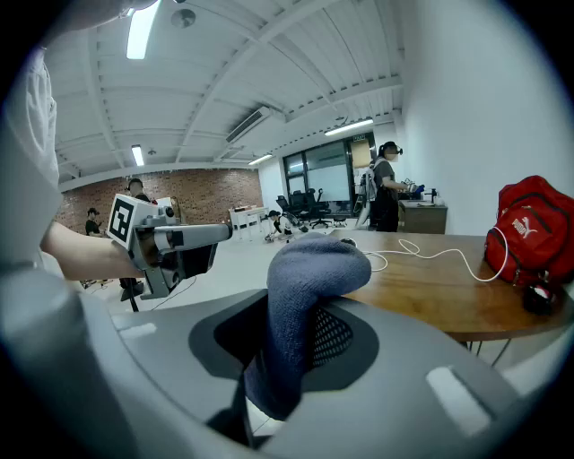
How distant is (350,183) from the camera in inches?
159.66

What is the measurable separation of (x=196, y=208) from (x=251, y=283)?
12.564 ft

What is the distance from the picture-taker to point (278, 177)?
537.0 centimetres

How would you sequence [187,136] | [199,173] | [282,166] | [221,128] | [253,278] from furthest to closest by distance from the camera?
[282,166]
[199,173]
[221,128]
[187,136]
[253,278]

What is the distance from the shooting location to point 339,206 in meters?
4.466

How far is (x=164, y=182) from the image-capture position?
129.14 inches

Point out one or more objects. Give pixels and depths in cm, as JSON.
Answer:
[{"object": "dark blue knitted cloth", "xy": [308, 277], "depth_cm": 7.8}]

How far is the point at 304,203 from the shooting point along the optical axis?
15.806ft

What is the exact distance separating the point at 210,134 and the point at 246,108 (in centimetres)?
125.0

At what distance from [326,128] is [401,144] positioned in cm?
215.7

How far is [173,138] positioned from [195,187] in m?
1.881

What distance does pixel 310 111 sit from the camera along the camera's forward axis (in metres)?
2.342

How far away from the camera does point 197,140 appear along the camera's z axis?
2.889 metres

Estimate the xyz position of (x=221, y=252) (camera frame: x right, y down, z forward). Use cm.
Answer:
(-151.2, 61.7, 291.0)

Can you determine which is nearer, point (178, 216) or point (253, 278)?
point (253, 278)

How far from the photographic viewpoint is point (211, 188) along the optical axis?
14.709 feet

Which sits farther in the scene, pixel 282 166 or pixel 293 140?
pixel 282 166

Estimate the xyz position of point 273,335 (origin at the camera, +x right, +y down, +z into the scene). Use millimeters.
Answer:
(-11, 80, 82)
